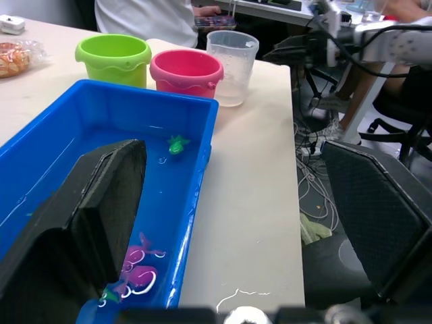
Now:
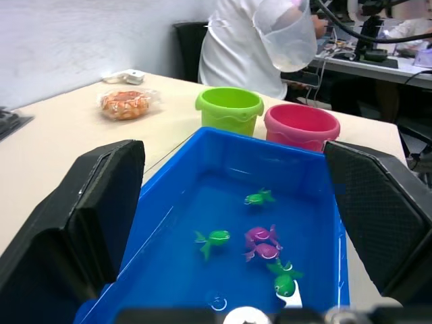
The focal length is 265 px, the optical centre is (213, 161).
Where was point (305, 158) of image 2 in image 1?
[185, 103]
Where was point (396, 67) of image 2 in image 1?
[299, 9]
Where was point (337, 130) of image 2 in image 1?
[220, 73]
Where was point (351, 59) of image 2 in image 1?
[259, 1]
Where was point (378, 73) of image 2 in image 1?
[283, 15]
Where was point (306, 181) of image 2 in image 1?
[190, 126]
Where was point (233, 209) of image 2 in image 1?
hidden
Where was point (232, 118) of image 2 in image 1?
[116, 68]
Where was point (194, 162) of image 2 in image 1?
[74, 118]
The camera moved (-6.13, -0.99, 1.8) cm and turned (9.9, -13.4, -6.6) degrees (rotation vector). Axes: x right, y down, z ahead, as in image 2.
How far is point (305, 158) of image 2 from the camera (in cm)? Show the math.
In image 1: (185, 103)
Lens distortion: small
With the camera's turn undone = (185, 103) rotated by (-9.9, 13.4, 6.6) degrees = (251, 150)
Parallax in x = 251 - 305 = -54 px
Pixels from centre = 251 - 213 = 38 px
Depth = (focal length × move right - pixels from centre × move ahead) / parallax = (265 × (-6.13) - 38 × 1.8) / (-54) = (-1624.45 - 68.4) / (-54) = -1692.85 / (-54) = 31.3 cm
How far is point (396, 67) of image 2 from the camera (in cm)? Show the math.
In image 1: (299, 9)
Lens distortion: too large to triangulate
Depth ≈ 99.7 cm
